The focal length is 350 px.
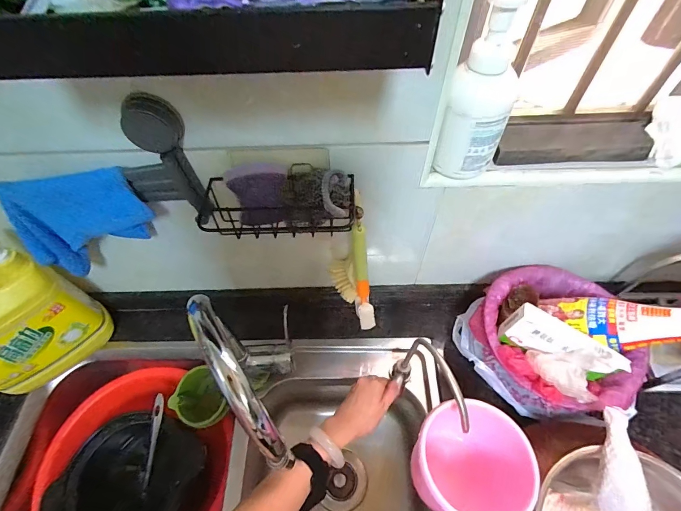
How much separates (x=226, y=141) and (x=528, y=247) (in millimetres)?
574

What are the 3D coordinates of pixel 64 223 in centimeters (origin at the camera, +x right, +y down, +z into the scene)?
(-35.9, -4.1, 45.7)

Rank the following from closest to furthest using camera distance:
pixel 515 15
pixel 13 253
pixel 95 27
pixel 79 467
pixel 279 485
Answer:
pixel 95 27
pixel 515 15
pixel 279 485
pixel 13 253
pixel 79 467

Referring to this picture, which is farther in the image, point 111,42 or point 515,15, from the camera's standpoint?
point 515,15

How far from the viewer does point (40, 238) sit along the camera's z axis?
0.48m

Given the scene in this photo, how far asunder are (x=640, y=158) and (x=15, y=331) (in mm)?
905

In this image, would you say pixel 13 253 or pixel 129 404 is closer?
pixel 13 253

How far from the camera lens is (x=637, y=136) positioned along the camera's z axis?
46.9cm

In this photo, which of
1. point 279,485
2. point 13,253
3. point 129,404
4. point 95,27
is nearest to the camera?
point 95,27

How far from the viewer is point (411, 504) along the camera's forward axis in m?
0.64

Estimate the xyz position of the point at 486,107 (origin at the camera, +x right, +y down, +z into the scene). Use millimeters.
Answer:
(158, -160, 390)

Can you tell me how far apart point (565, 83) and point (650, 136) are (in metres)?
0.16

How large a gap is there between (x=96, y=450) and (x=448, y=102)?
2.664ft

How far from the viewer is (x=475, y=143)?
41.4cm

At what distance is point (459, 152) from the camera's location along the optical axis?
1.407ft

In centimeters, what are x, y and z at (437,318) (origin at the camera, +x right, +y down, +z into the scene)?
(19.2, 12.5, 69.7)

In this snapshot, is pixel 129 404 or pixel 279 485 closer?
pixel 279 485

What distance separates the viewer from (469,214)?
67.2cm

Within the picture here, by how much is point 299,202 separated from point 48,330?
0.47 meters

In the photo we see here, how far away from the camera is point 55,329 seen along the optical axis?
56.5 centimetres

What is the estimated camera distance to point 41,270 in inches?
20.47

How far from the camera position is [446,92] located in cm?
37.5

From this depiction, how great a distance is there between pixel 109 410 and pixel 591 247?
991 millimetres
